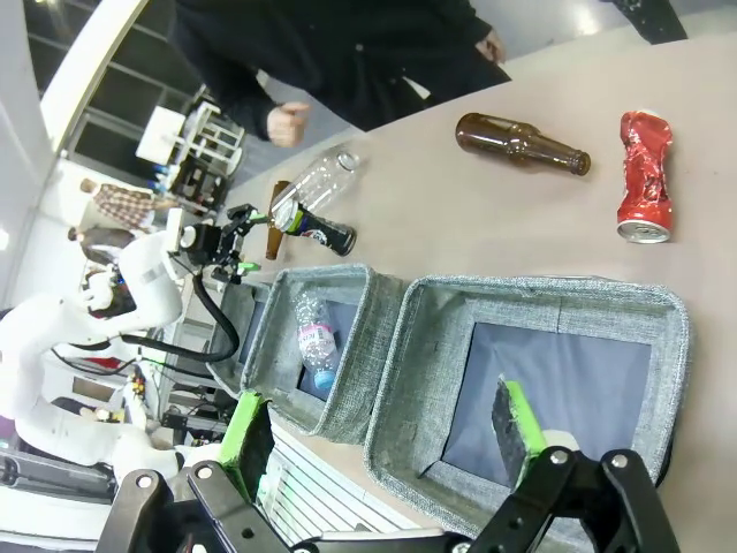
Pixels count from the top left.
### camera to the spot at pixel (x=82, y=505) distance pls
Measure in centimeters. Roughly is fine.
233

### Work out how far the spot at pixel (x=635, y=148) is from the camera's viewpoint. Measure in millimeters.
319

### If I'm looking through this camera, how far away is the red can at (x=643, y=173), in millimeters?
305

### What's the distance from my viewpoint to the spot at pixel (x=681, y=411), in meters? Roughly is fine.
0.26

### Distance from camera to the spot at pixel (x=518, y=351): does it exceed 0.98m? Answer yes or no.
No.

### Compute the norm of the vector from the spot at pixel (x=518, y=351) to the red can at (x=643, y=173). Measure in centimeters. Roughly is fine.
21

